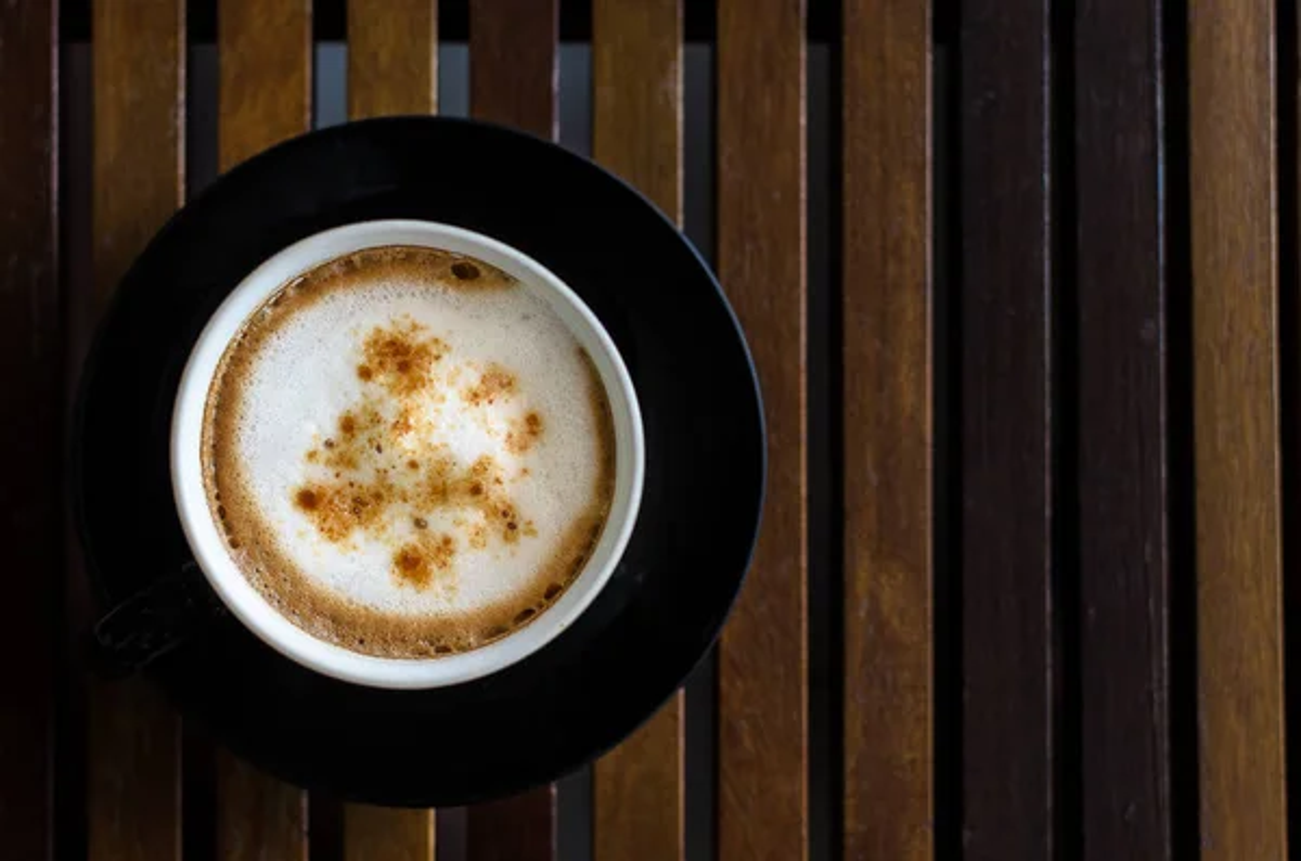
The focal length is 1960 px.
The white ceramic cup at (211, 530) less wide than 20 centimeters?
yes
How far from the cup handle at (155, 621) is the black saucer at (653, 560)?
10.5 centimeters
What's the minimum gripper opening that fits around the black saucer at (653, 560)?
14.5 centimeters
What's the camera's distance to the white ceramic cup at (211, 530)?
40.0 centimeters
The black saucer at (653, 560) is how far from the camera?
42.3 centimeters
